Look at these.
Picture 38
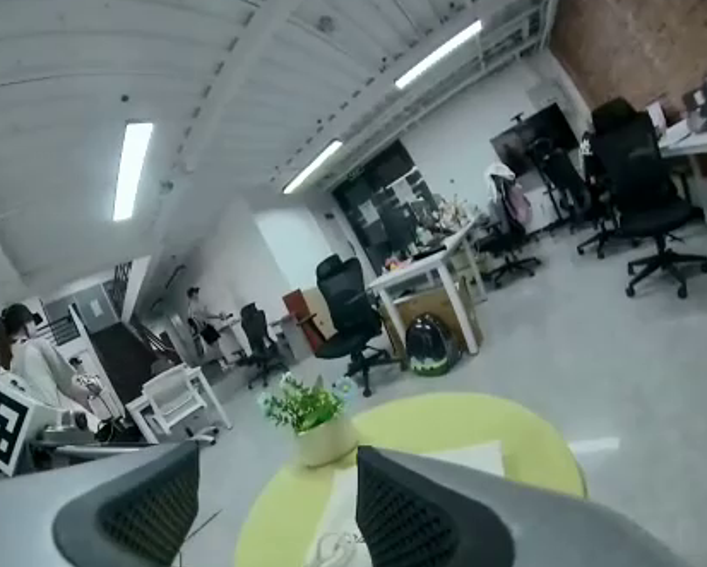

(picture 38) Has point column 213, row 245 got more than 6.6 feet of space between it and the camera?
yes

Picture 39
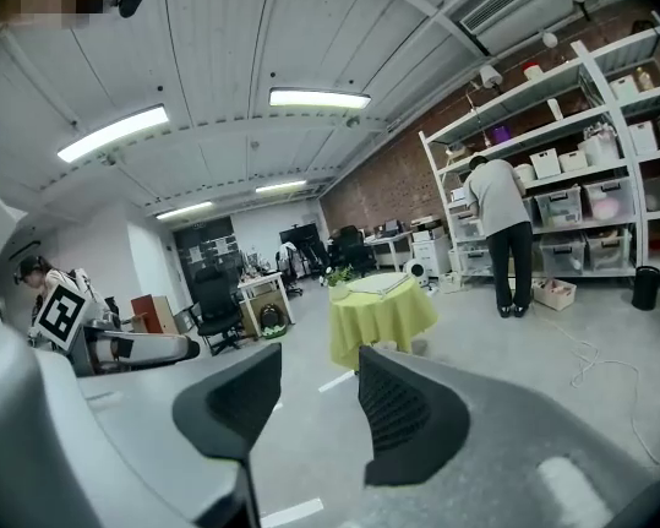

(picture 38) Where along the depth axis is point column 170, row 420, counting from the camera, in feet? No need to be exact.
6

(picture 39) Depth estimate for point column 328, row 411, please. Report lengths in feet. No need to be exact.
3

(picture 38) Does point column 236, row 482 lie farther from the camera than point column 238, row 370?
no

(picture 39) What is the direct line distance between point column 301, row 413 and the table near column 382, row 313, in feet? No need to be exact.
3

